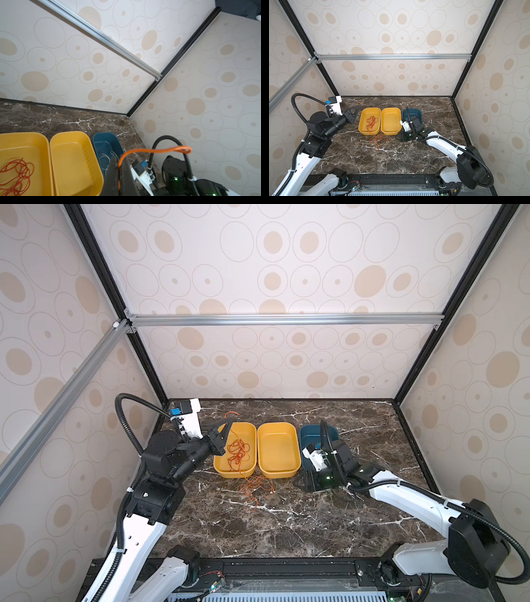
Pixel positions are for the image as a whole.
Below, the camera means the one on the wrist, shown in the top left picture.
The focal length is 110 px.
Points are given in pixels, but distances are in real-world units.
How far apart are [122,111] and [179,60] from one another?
58.7 centimetres

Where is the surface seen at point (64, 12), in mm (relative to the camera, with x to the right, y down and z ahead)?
(-228, -276, 359)

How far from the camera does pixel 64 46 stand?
1.466ft

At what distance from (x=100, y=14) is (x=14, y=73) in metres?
0.426

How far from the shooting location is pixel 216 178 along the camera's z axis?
65.5cm

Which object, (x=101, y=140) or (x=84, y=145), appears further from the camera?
(x=101, y=140)

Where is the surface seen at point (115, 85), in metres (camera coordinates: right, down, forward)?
(-0.108, -0.082, 0.763)

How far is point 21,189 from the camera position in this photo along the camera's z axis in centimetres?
28.2

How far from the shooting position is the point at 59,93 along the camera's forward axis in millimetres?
574

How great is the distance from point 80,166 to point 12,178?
0.208 meters

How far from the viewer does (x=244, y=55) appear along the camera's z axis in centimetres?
66.4

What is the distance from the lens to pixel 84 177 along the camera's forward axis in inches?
16.56

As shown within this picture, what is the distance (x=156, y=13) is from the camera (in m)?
0.571

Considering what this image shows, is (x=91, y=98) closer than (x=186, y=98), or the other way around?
(x=91, y=98)

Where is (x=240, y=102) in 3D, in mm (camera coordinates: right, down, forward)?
(564, 24, 644)

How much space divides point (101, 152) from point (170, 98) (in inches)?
23.84

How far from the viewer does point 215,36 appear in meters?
0.755

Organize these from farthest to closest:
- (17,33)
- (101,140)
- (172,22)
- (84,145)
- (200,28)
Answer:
(200,28), (172,22), (101,140), (84,145), (17,33)

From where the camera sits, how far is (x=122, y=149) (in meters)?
0.578

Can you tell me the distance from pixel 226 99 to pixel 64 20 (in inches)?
34.41

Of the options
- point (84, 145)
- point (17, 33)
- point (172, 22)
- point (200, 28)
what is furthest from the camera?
point (200, 28)

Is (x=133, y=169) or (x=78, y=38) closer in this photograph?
(x=133, y=169)

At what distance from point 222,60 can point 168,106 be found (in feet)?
1.297
